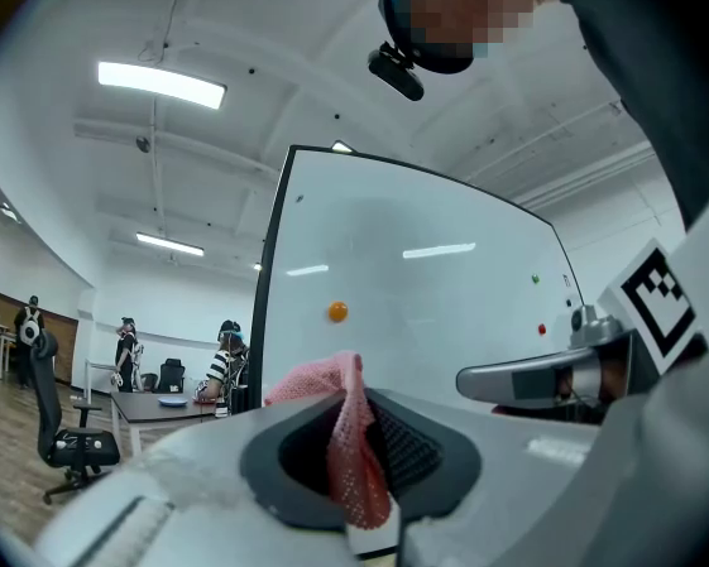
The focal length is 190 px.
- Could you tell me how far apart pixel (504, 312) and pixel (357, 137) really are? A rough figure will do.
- Approximately 244 cm
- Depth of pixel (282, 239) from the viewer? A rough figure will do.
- Approximately 32 cm
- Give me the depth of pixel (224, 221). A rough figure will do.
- Approximately 285 cm
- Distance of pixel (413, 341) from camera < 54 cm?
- Yes
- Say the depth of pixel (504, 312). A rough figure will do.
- Approximately 36 cm
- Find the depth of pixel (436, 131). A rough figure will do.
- Approximately 186 cm
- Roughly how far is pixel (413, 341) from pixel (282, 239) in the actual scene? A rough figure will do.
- Approximately 28 cm
